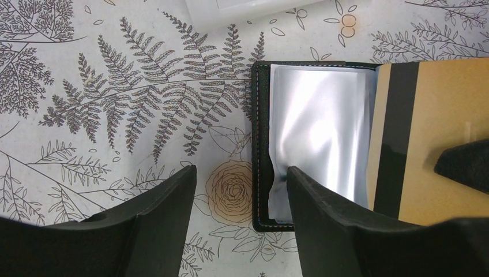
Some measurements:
fingertips to the black card holder at (265, 224)	0.04 meters
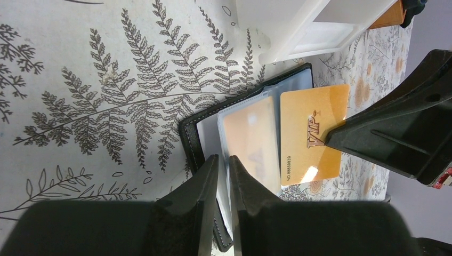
fingertips to the gold card at (313, 106)	0.08 meters
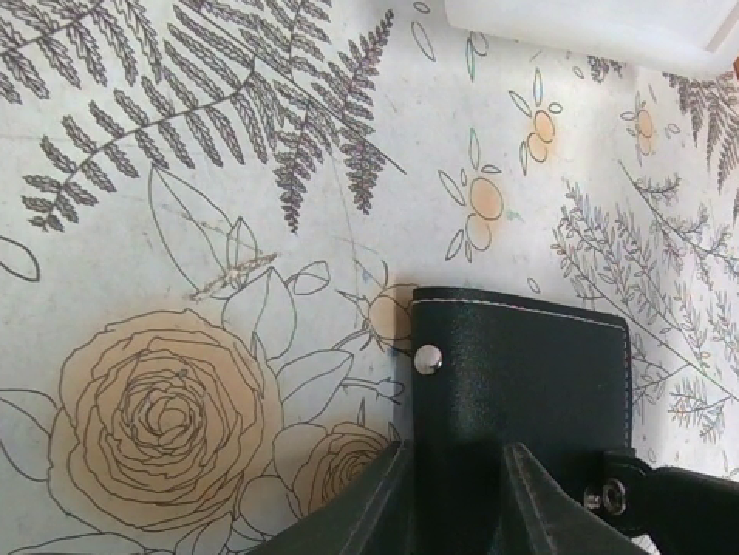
fingertips to the black card holder at (523, 382)	0.03 meters
